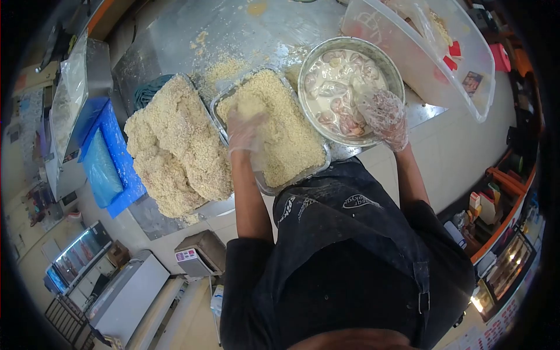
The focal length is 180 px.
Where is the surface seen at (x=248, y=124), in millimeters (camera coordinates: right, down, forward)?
(-59, -104, 369)

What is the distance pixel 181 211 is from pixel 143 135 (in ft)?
0.784

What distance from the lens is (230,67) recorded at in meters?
0.428

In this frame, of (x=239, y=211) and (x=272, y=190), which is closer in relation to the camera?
(x=239, y=211)

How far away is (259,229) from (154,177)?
0.319 metres

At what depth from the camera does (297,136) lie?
1.427ft

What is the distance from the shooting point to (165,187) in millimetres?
426

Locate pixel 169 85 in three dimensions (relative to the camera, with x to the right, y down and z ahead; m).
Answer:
(-0.279, -0.231, 0.371)

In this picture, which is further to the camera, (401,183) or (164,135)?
(164,135)

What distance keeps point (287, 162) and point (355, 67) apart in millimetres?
301

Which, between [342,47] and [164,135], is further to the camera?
[164,135]

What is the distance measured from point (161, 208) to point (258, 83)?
0.431 m

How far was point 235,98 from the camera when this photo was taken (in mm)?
442

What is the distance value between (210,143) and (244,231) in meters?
0.223

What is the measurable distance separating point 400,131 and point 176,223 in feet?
2.566

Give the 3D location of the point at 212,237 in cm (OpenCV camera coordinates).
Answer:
(-62.8, 62.4, 162.2)

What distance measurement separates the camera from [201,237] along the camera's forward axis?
60.17 inches

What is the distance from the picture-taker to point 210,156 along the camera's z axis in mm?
422

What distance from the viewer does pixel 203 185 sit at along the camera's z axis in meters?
0.443

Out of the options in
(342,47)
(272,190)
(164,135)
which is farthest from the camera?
(272,190)

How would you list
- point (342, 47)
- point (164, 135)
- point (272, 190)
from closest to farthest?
point (342, 47)
point (164, 135)
point (272, 190)

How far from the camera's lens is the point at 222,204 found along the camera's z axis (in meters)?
0.601

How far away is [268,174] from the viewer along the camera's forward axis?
50.9 centimetres
